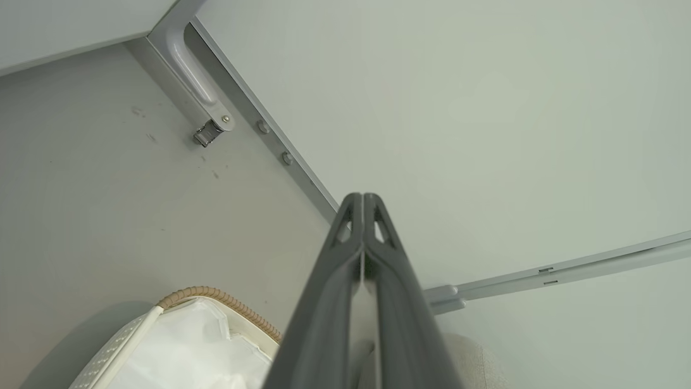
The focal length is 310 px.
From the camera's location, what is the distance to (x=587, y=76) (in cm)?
49.8

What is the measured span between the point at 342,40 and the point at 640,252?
831 mm

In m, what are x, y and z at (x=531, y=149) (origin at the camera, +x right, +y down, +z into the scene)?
(0.374, -0.090, 0.602)

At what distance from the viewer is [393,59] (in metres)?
0.563

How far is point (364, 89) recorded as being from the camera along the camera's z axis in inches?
24.05

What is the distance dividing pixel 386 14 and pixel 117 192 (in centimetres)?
52.1

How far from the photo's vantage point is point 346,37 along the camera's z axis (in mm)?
559

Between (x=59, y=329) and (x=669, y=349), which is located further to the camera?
(x=669, y=349)

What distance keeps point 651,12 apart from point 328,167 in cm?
63.2

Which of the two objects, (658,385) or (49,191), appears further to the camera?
(658,385)

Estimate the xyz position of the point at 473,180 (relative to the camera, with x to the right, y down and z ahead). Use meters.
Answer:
(0.283, -0.032, 0.676)

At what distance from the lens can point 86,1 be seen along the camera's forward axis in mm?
322

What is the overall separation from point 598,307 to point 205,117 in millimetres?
1097

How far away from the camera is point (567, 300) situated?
0.826 meters

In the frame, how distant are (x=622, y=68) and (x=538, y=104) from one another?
0.133 metres

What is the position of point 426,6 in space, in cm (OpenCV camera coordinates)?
(13.5, -31.6, 49.9)

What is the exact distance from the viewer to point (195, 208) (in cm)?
56.2

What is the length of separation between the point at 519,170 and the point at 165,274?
68.7 cm

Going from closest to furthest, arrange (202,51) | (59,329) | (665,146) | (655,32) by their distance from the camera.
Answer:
(59,329)
(655,32)
(665,146)
(202,51)

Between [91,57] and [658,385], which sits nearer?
[91,57]

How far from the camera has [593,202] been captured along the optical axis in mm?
639

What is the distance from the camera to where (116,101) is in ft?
1.654

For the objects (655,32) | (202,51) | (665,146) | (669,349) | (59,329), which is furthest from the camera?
(669,349)
